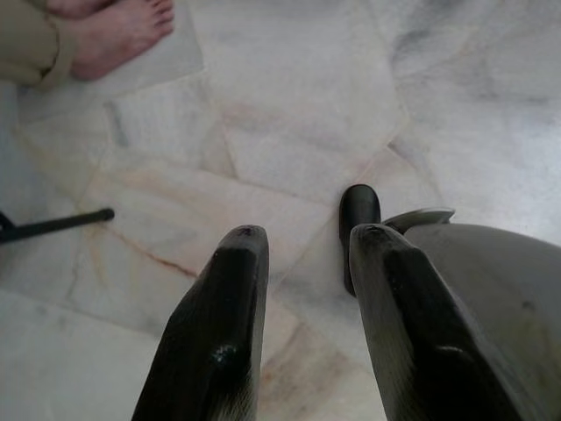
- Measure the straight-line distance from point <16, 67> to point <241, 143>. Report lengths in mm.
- About 359 mm.
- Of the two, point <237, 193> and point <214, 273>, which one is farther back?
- Point <237, 193>.
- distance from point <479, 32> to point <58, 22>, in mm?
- About 724 mm.
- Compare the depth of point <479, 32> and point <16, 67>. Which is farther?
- Point <479, 32>.
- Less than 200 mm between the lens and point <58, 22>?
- Nope.
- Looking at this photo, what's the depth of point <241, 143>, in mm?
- About 675 mm.
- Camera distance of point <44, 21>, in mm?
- About 555 mm.
